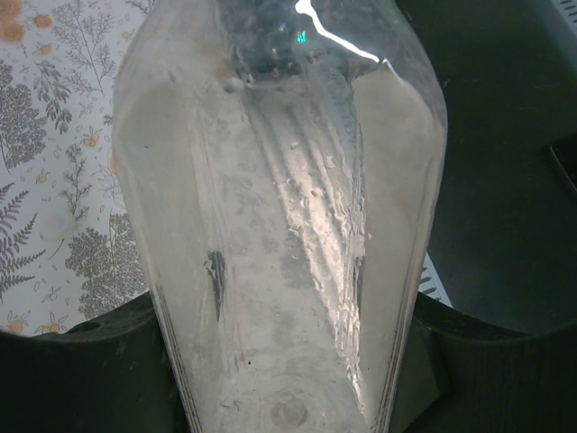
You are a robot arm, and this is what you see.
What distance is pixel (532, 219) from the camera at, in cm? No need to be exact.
40 centimeters

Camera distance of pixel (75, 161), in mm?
396 millimeters

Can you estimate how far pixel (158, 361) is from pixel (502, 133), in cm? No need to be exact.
48 centimeters

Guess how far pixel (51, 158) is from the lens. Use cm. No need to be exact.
40 centimeters

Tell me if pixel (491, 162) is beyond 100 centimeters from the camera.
no

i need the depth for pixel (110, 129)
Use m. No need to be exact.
0.41 meters

